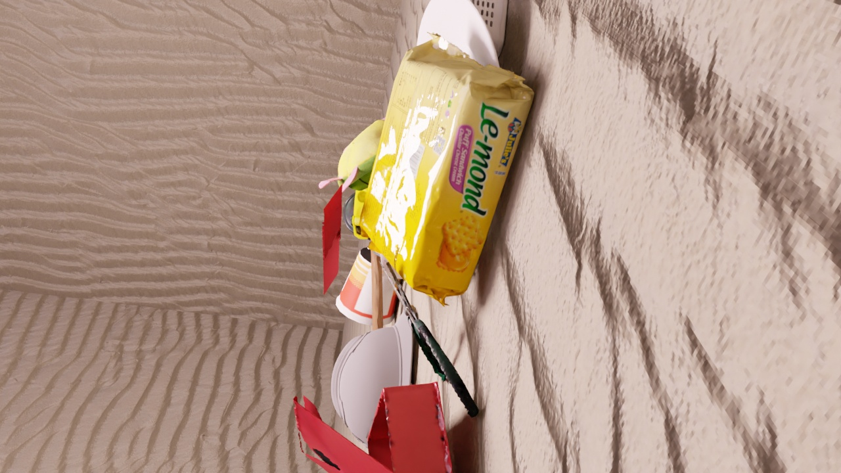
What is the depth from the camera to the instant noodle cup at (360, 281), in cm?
122.7
